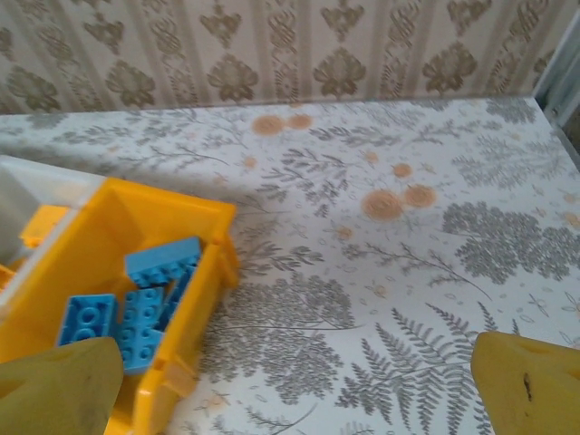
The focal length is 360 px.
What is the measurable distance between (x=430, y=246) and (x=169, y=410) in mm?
255

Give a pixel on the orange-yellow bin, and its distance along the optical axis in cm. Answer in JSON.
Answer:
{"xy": [195, 300], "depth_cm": 23.1}

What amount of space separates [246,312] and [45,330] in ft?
0.48

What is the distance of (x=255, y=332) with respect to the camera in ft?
0.96

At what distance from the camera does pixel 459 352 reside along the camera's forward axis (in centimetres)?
27.4

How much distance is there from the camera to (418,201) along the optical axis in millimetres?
362

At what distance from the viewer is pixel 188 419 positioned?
0.846ft

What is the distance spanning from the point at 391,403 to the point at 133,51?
1.561 ft

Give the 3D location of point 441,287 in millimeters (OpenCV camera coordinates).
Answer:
(129, 61, 306)

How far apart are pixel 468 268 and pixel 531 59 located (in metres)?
0.31

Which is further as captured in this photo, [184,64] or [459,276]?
[184,64]

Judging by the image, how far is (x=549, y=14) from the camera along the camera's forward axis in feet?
1.30

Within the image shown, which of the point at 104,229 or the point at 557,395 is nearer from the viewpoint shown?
the point at 557,395

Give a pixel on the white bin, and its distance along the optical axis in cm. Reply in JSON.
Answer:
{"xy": [36, 187], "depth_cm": 33.5}

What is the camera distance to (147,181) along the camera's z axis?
0.40 metres

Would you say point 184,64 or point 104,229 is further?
point 184,64

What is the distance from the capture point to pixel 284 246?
34.0 centimetres

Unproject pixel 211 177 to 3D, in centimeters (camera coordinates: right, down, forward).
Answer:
(-9.1, -4.5, 40.0)

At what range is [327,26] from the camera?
413 millimetres
